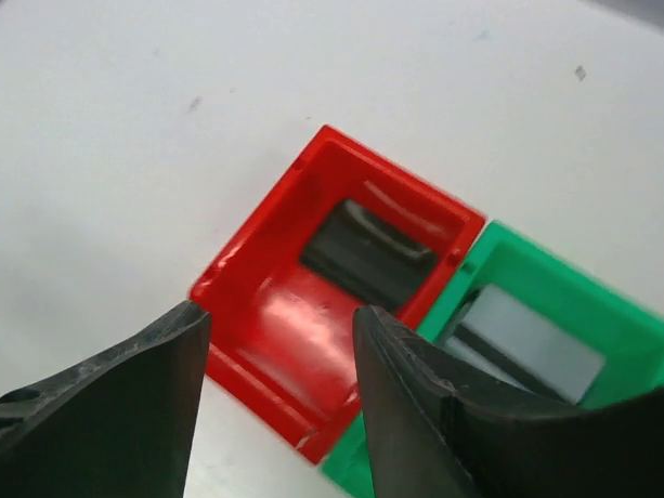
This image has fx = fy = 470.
Lateral offset, tool tip to the green bin @ (589, 292)?
=> 0.167 m right.
Tool tip moves 0.026 m along its heading. Still short of the green bin @ (589, 292) afterwards? Return a boolean.
=> true
